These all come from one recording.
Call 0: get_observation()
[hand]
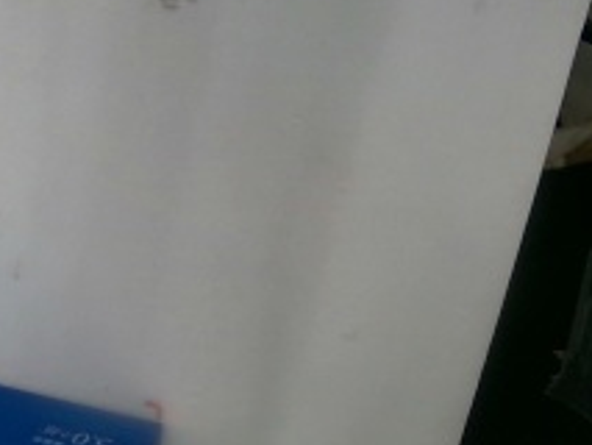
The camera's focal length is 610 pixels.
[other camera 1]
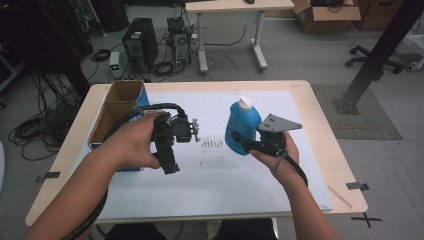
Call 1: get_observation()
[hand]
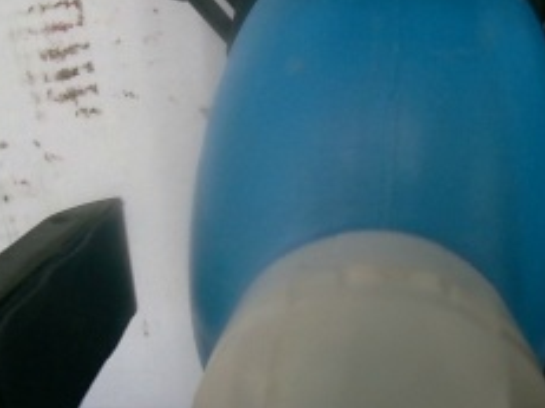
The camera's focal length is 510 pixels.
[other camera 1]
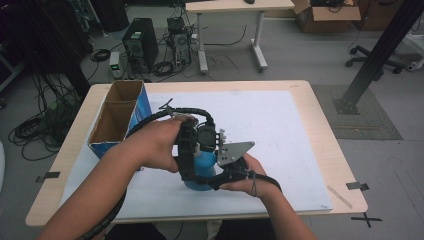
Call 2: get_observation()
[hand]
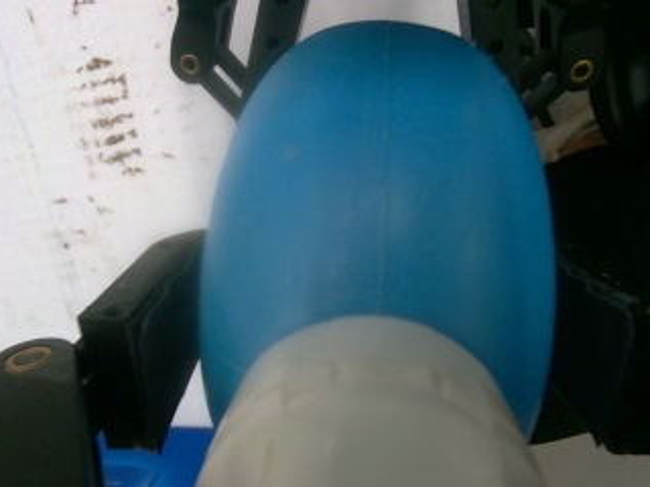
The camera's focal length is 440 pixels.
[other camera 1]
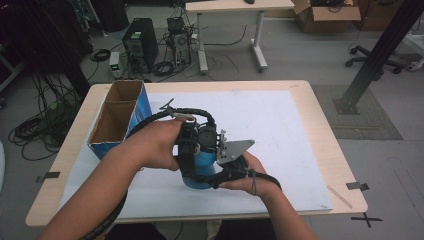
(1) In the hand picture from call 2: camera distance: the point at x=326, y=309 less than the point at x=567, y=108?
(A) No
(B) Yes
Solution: B
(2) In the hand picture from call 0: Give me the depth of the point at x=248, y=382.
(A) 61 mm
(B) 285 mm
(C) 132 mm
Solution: B
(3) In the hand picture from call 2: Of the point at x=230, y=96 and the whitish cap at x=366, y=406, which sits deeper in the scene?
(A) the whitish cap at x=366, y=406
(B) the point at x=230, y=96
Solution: B
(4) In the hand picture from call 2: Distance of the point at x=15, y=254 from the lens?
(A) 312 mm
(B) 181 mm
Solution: A
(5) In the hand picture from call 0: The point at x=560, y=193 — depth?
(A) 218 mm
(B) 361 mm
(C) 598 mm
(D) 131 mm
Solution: C
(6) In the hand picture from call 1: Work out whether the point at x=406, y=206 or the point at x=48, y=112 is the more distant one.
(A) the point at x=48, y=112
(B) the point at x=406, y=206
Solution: A
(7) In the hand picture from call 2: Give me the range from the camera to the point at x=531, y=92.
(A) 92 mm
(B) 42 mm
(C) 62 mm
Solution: A
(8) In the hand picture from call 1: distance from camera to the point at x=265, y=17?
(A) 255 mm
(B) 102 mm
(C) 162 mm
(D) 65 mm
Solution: B
